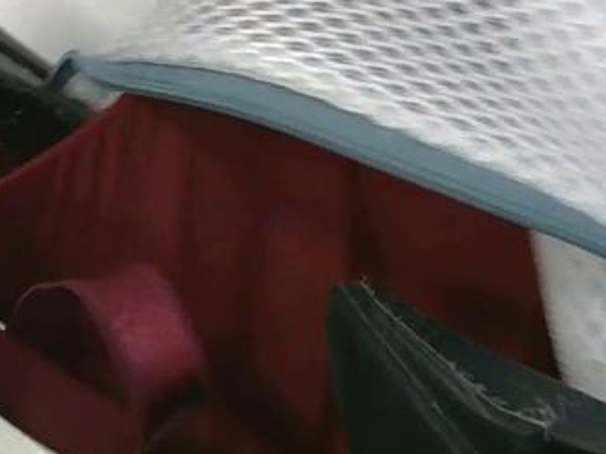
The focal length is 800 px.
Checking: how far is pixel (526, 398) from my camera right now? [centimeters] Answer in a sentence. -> The distance from the camera to pixel (526, 398) is 9.4 cm.
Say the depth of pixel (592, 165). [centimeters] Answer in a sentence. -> The camera is separated from pixel (592, 165) by 13.3 cm.
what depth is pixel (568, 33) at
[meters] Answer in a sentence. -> The estimated depth of pixel (568, 33) from the camera is 0.137 m.
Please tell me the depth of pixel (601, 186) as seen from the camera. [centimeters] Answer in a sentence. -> Measured from the camera, pixel (601, 186) is 13.3 cm away.
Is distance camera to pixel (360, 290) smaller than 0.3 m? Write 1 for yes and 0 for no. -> 1
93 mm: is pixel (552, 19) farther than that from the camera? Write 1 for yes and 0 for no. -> 1
